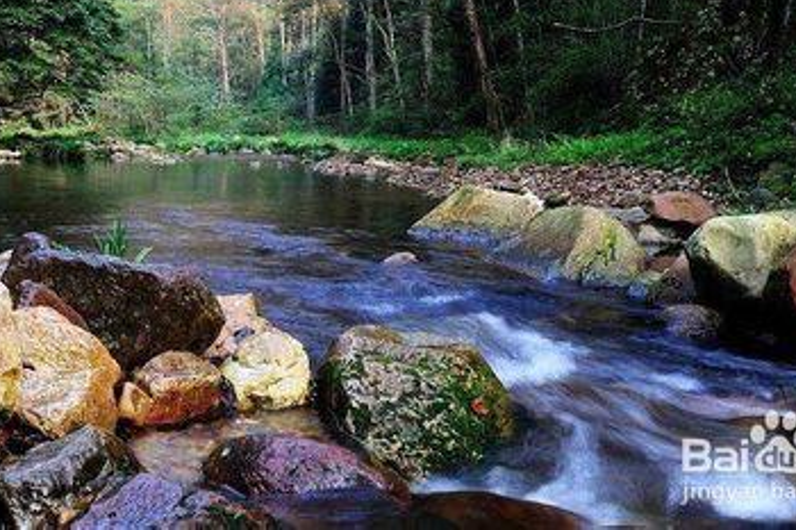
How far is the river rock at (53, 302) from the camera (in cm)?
408.2
